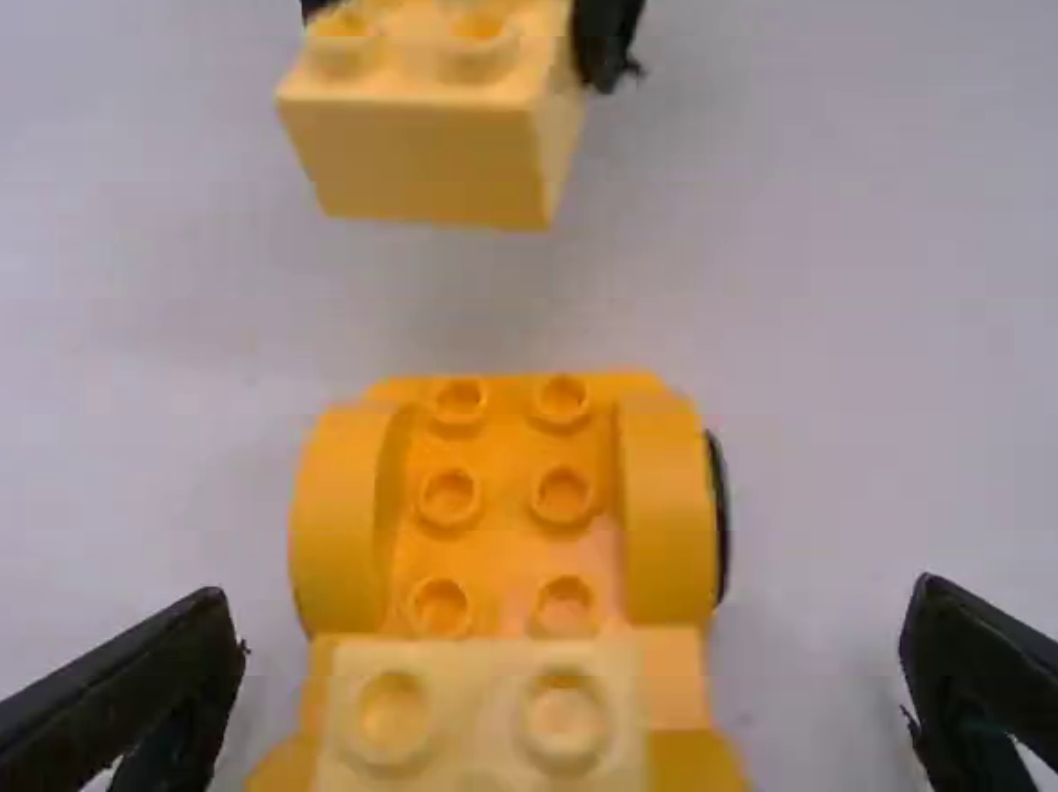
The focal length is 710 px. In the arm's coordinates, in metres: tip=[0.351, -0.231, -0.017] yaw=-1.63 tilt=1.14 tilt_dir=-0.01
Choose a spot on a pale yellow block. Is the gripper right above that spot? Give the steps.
Pale yellow block: at (484, 720)
Where the gripper would land: (568, 620)
Error right in the image: about -0.006 m
Error up in the image: about -0.016 m
Image right, in the arm's axes = (cos(yaw), sin(yaw)) = (cos(-1.63), sin(-1.63)) = (-0.059, -0.998)
Image up, in the arm's axes = (-sin(yaw), cos(yaw)) = (0.998, -0.059)
Move = error right * image right + error up * image up = -0.006 * (-0.059, -0.998) + (-0.016) * (0.998, -0.059) = (-0.016, 0.007) m
Goal = tip + move = (0.351, -0.231) + (-0.016, 0.007) = (0.335, -0.224) m
Length of the move = sqrt((-0.016)^2 + 0.007^2) = 0.017 m
Lined up (within 0.02 m)? 0.017 < 0.02, so yes
